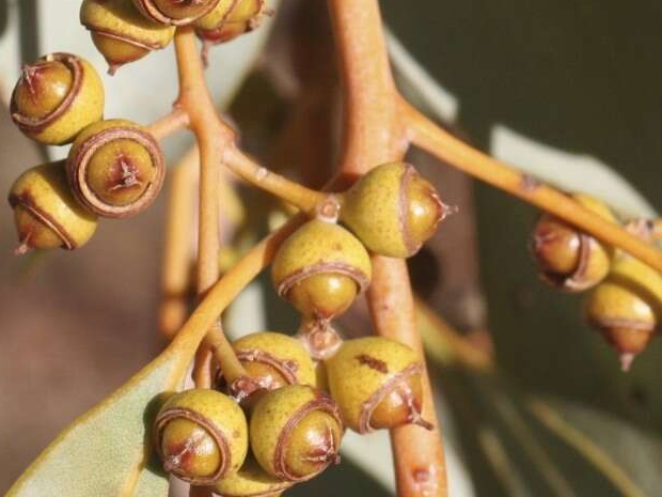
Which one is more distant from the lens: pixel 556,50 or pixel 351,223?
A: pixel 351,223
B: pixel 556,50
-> B
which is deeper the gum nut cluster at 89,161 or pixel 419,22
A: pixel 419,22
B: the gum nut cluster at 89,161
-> A
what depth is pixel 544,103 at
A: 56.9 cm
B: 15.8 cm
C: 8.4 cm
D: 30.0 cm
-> D
